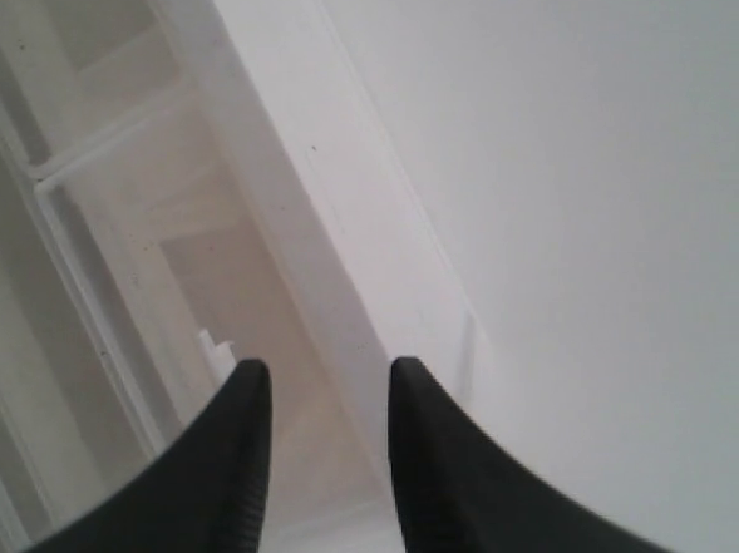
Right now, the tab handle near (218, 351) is 10.1 centimetres from the gripper tips.
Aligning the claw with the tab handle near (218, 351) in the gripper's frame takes 3.9 centimetres to the left and 4.0 centimetres down.
